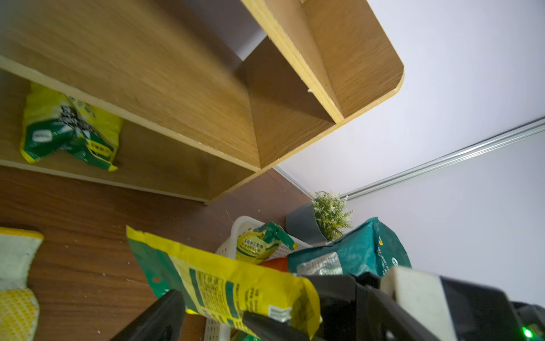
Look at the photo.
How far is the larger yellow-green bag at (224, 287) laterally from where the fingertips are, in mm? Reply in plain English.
36 mm to the left or so.
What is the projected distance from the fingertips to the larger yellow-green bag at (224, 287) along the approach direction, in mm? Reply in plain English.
About 31 mm.
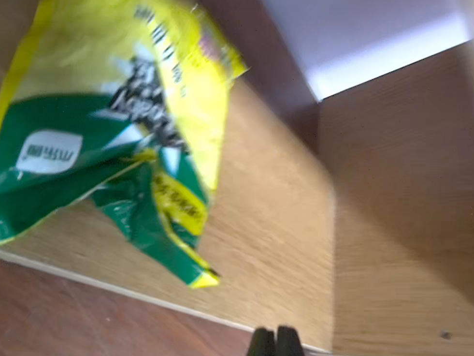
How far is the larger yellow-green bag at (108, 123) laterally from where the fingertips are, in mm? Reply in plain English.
57 mm to the left or so.
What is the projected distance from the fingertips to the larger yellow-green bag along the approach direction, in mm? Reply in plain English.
About 43 mm.
